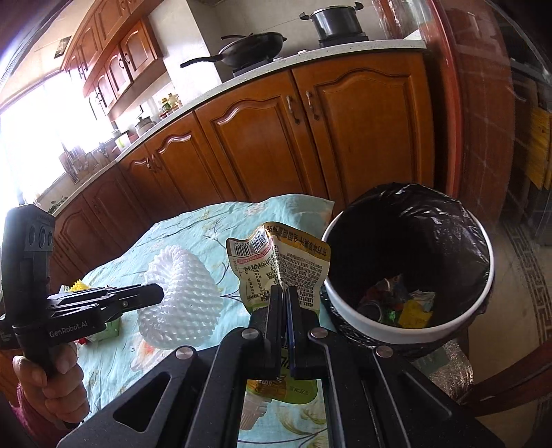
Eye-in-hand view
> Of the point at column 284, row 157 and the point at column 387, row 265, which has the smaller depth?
The point at column 387, row 265.
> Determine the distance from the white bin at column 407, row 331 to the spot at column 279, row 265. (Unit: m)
0.112 meters.
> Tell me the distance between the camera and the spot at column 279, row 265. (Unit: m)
0.134 meters.
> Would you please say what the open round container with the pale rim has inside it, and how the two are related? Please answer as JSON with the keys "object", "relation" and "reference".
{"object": "crumpled wrappers", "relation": "in", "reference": "round container with a pale rim"}
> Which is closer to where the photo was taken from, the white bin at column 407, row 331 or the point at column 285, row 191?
The white bin at column 407, row 331.
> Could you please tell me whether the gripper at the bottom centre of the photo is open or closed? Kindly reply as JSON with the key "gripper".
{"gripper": "closed"}
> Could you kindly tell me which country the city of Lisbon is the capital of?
Lisbon is the capital of Portugal.
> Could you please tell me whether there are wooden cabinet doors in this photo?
Yes, there are wooden cabinet doors in the photo.
